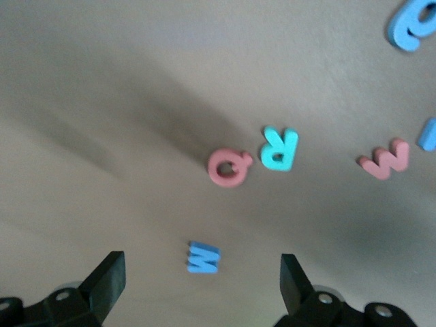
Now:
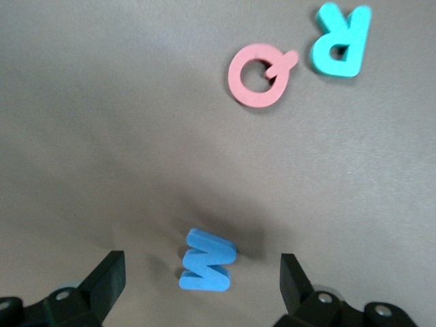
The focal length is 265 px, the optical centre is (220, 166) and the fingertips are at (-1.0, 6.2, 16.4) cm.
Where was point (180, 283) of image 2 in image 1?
[187, 269]
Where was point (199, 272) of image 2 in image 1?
[199, 264]
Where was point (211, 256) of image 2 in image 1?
[205, 257]
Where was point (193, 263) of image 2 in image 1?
[194, 260]
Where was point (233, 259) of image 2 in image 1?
[219, 258]
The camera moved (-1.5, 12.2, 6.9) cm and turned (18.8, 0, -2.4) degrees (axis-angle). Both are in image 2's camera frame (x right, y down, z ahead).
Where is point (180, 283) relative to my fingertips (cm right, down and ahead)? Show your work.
Match in image 1: (187, 269)
Lens distortion: small
Corrected for the turn = (187, 269) rotated by (-18.8, 0, 2.4) degrees = (173, 387)
Shift in y = 387 - 283 = 104 px
Pixels from centre = 387 - 166 = 221 px
Depth = (focal length · move down - pixels from centre · move ahead) / shift = (265 · 12.2 - 221 · 6.9) / 104 = (3233 - 1524.9) / 104 = 1708.1 / 104 = 16.4 cm
Right of the camera = (x - centre x) · depth / focal length = (180 - 220) · 16.4 / 265 = -2.5 cm
Down from the camera = (y - centre y) · depth / focal length = (283 - 166) · 16.4 / 265 = 7.2 cm
Offset = (right, down, depth) - fingertips = (-2.5, 7.2, 16.4) - (-1.0, 6.2, 16.4) = (-1.5, 1.0, 0.0) cm
Would the fingertips close on that exact spot? maybe
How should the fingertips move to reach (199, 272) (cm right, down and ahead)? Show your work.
Match in image 1: (199, 264)
Lens distortion: small
Corrected for the turn = (199, 264) rotated by (-18.8, 0, 2.4) degrees = (188, 380)
Shift in y = 380 - 272 = 108 px
Pixels from centre = 380 - 166 = 214 px
Depth = (focal length · move down - pixels from centre · move ahead) / shift = (265 · 12.2 - 214 · 6.9) / 108 = (3233 - 1476.6) / 108 = 1756.4 / 108 = 16.3 cm
Right of the camera = (x - centre x) · depth / focal length = (199 - 220) · 16.3 / 265 = -1.3 cm
Down from the camera = (y - centre y) · depth / focal length = (272 - 166) · 16.3 / 265 = 6.5 cm
Offset = (right, down, depth) - fingertips = (-1.3, 6.5, 16.3) - (-1.0, 6.2, 16.4) = (-0.3, 0.3, -0.1) cm
Would the fingertips close on that exact spot? yes
